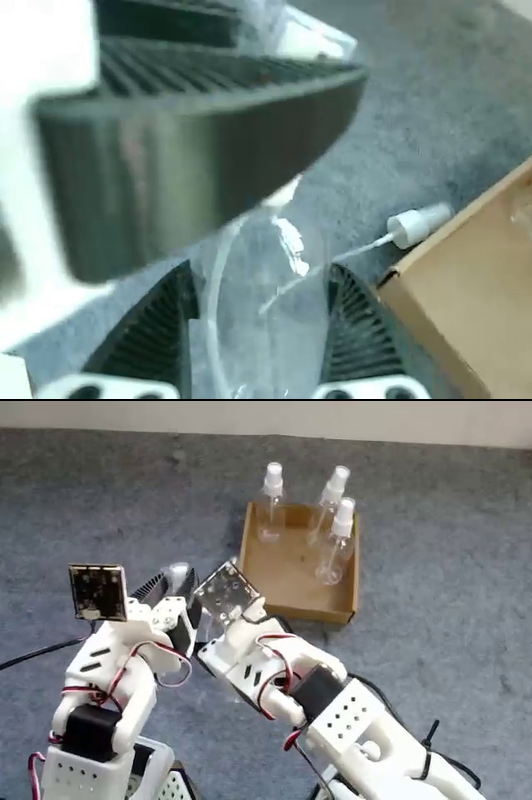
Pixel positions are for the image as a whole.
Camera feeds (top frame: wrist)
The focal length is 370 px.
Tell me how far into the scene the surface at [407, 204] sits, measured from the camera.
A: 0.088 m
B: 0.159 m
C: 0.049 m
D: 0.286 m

D

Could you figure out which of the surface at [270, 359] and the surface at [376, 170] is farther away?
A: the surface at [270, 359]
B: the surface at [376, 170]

B

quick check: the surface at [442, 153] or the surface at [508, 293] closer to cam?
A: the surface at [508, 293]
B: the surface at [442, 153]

A

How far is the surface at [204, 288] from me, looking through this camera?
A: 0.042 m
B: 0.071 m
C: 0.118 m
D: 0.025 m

C

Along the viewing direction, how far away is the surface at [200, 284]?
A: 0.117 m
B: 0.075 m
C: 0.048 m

A

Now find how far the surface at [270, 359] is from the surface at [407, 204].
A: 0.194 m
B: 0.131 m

A

